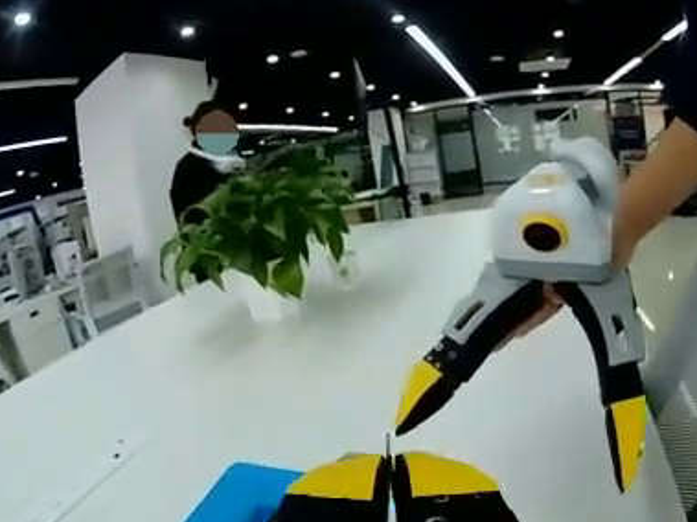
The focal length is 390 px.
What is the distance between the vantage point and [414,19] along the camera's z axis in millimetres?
3688

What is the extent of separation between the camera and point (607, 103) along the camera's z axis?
4585mm

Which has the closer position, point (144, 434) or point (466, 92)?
point (144, 434)

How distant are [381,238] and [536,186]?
128.6 centimetres

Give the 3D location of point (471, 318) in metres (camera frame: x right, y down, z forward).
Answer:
(0.079, 0.037, 0.239)

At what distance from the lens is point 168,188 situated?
311.3 centimetres

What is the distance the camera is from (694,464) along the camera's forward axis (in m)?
0.198

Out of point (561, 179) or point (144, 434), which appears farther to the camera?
point (144, 434)

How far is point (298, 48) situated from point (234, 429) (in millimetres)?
4469

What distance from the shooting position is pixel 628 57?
419.3cm

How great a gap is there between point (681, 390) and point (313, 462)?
38.0 cm

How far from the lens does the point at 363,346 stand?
588mm

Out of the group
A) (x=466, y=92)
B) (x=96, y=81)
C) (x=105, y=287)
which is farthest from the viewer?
(x=466, y=92)

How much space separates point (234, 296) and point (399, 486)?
3.302ft

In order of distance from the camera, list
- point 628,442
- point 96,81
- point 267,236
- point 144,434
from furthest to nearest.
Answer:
point 96,81 > point 267,236 > point 144,434 > point 628,442

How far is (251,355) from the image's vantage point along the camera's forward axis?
2.073ft

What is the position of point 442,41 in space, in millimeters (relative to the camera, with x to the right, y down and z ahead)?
(1122, -2825, 4289)

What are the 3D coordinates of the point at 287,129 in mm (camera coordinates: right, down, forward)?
(-906, -1907, 5388)

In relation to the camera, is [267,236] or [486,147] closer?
[267,236]

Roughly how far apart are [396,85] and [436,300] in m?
5.362

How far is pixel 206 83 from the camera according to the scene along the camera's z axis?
3542 mm

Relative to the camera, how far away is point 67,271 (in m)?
2.708

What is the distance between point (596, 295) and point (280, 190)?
1.990 ft
